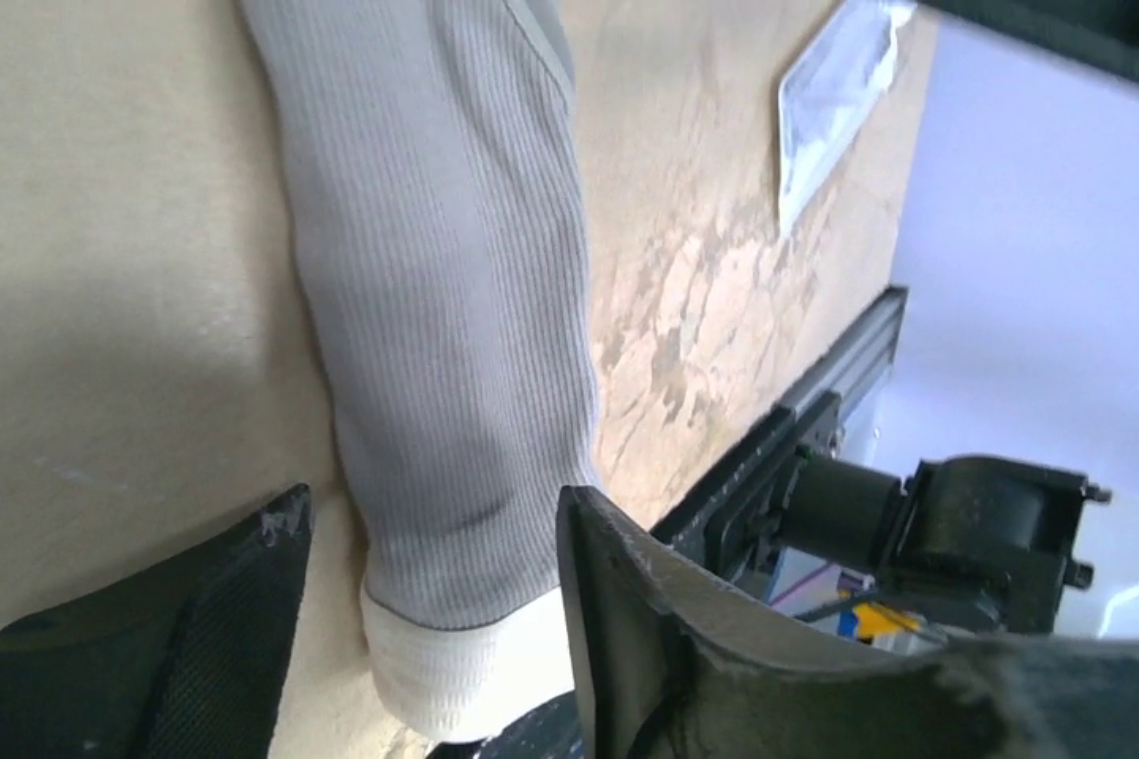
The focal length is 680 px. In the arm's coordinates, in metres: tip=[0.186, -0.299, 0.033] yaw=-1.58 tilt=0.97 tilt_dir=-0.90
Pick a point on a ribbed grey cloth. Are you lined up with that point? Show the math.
Ribbed grey cloth: at (421, 83)
Spot straight below the gripper: (446, 499)
Offset right in the picture ~ -0.001 m
Offset up in the picture ~ 0.085 m
Picture right, in the arm's axes = (cos(yaw), sin(yaw)) = (cos(-1.58), sin(-1.58)) = (-0.009, -1.000)
Picture up, in the arm's axes = (-sin(yaw), cos(yaw)) = (1.000, -0.009)
Move = offset right * picture right + offset up * picture up = -0.001 * (-0.009, -1.000) + 0.085 * (1.000, -0.009) = (0.085, 0.000) m
Goal = tip + move = (0.186, -0.299) + (0.085, 0.000) = (0.271, -0.299) m
Distance to move = sqrt(0.085**2 + 0.000**2) = 0.085 m
Lined up (within 0.02 m)? 0.085 >= 0.02, so no
